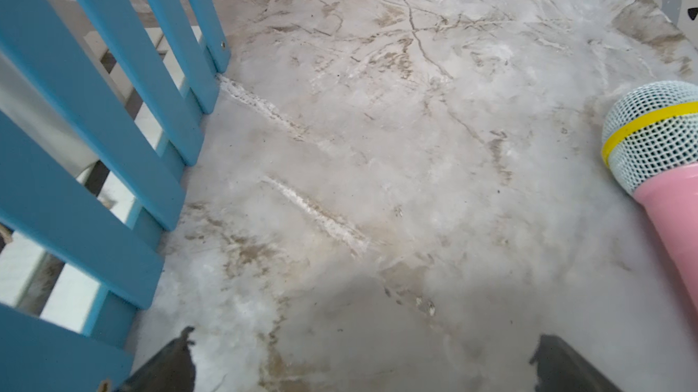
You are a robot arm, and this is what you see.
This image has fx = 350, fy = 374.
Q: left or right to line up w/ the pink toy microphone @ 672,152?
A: right
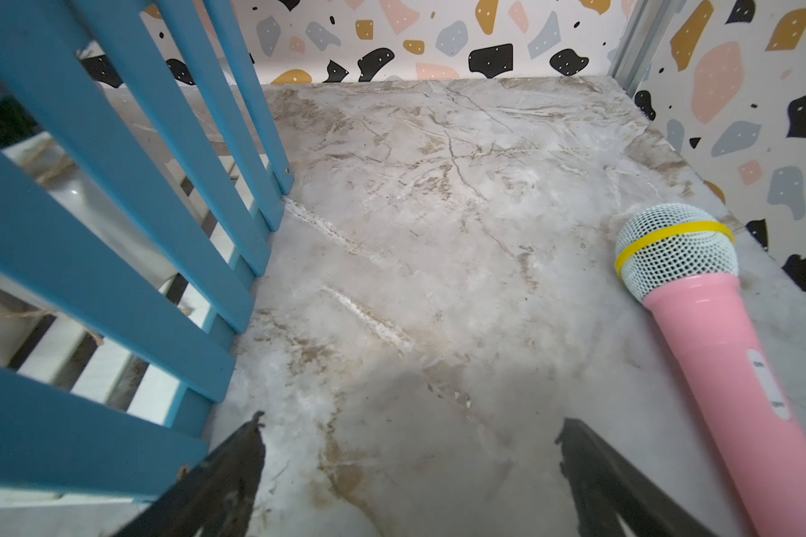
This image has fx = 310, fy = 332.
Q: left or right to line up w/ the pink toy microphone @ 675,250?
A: right
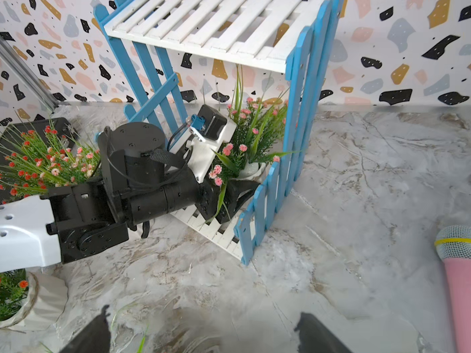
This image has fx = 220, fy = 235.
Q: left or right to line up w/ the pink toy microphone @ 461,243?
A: right
